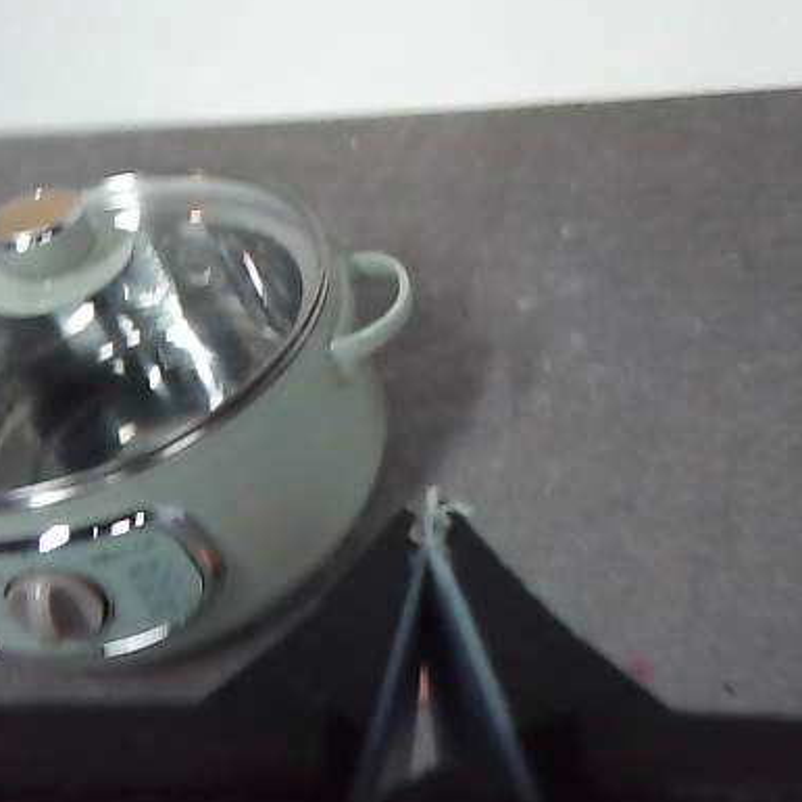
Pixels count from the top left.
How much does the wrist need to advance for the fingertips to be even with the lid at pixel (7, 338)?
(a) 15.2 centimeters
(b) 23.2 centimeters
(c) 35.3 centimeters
(c)
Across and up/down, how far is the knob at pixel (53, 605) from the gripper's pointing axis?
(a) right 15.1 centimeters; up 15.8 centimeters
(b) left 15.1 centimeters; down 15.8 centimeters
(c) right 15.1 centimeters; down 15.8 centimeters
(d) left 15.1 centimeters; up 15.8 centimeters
(b)
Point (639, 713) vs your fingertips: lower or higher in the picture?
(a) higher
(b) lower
(b)
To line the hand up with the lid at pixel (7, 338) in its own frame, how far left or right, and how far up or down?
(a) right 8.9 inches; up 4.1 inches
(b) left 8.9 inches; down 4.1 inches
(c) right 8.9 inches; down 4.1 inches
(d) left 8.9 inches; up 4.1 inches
(b)
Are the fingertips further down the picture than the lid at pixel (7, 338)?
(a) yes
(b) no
(a)
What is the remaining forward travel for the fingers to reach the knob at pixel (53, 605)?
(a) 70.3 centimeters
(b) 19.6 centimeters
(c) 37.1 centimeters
(b)
